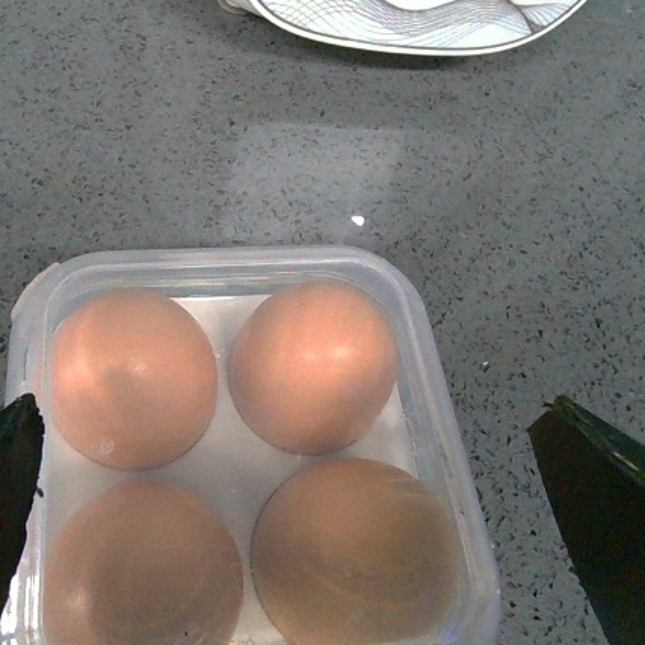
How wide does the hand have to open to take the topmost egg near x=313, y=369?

Roughly 0.038 metres

